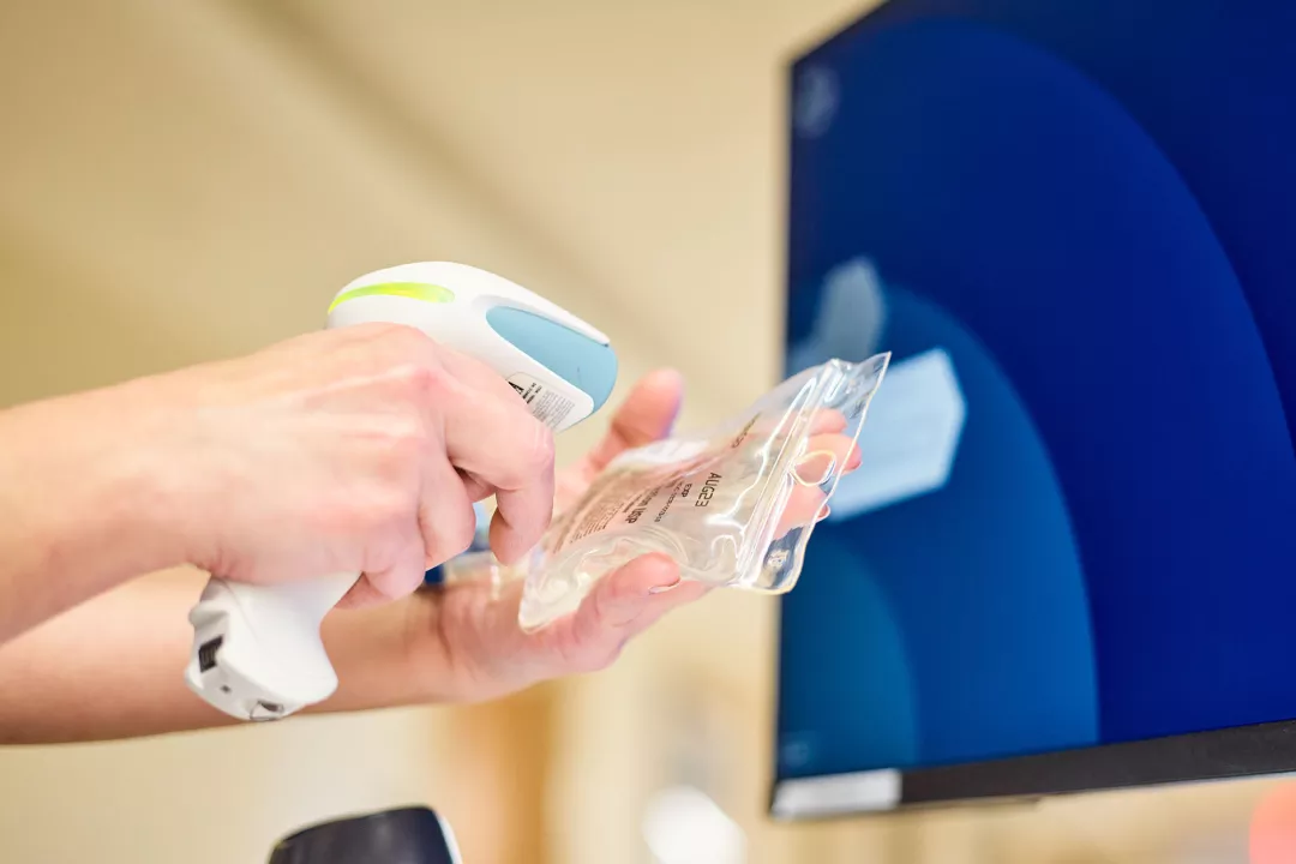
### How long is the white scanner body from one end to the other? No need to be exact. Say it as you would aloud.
seventeen centimetres

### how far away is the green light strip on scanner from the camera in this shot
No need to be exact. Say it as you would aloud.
fifty-one centimetres

